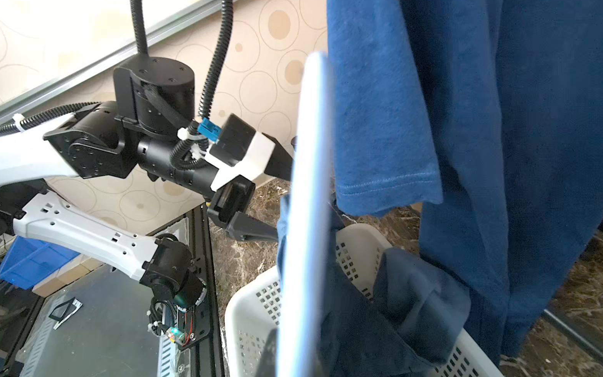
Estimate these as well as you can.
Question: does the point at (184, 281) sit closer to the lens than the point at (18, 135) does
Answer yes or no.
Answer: No

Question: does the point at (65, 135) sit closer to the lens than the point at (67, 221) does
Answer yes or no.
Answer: Yes

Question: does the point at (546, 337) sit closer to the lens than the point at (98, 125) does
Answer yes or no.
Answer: No

